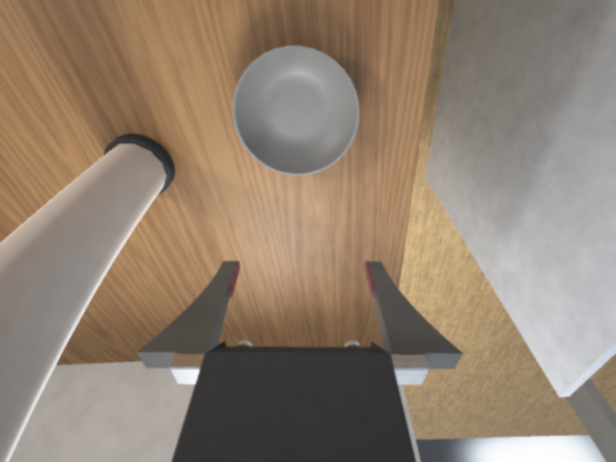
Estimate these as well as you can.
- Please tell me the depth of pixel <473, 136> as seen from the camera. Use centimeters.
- Somewhere near 94 centimeters.
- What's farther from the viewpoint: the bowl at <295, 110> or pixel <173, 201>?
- That would be pixel <173, 201>.
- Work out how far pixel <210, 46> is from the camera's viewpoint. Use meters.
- Its depth is about 0.34 meters.
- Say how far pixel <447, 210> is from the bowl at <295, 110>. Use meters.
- Roughly 1.00 meters in a straight line.
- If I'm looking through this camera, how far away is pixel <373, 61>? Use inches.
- Roughly 14 inches.
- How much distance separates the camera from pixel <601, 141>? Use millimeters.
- Close to 511 millimeters.
